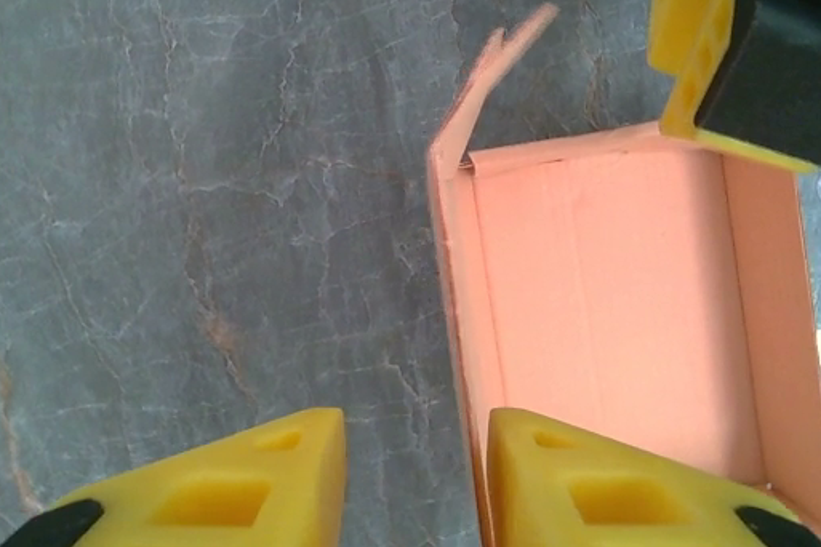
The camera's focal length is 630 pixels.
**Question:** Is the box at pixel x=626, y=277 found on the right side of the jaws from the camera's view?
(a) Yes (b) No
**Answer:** a

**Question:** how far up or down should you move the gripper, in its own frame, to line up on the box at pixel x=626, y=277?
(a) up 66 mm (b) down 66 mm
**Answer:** b

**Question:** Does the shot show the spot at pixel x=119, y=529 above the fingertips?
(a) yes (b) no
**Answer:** b

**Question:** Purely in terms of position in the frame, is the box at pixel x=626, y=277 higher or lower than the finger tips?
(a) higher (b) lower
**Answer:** a

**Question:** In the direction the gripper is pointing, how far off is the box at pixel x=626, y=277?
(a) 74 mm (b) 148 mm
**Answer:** b

